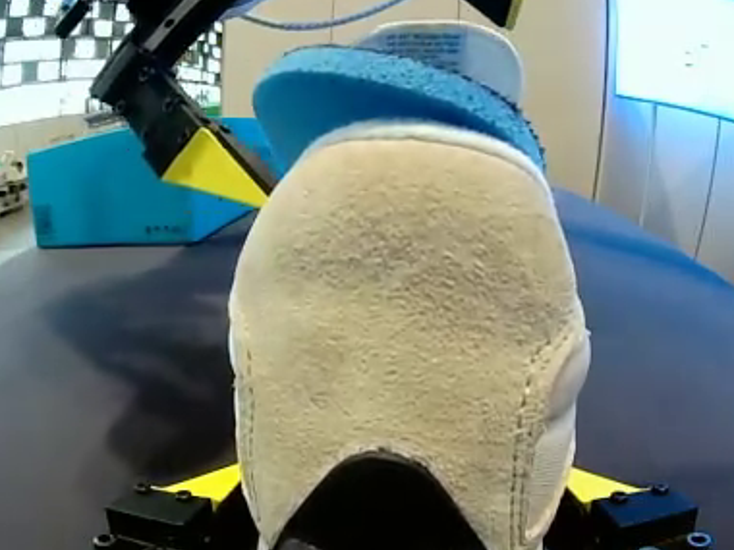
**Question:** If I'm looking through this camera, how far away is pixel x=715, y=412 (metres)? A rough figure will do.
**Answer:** 0.15 metres.

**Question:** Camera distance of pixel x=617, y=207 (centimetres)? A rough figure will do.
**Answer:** 192 centimetres.

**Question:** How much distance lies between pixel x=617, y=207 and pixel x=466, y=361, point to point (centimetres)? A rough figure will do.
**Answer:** 232 centimetres.

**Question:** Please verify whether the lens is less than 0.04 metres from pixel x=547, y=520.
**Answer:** No.

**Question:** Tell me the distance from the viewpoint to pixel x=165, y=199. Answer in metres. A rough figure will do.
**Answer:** 0.41 metres.

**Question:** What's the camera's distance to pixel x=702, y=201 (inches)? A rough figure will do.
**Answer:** 71 inches.

